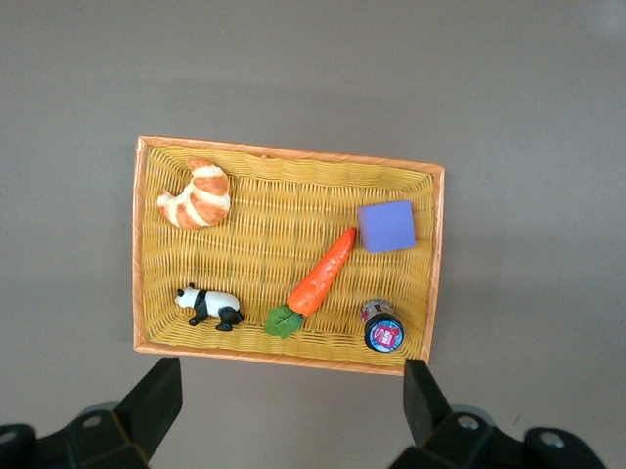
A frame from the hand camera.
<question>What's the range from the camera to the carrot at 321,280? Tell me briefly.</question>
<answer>51.8 centimetres.</answer>
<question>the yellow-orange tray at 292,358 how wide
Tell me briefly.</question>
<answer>Just about 27.6 centimetres.</answer>
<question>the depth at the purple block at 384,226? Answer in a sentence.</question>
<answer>I'd estimate 48.2 centimetres.</answer>
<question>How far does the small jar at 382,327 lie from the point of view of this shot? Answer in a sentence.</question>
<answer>The small jar at 382,327 sits about 47.3 centimetres away.</answer>
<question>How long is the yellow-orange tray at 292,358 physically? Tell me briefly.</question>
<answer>About 40.0 centimetres.</answer>
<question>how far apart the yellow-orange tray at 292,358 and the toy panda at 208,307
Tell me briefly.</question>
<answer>Approximately 13.6 centimetres.</answer>
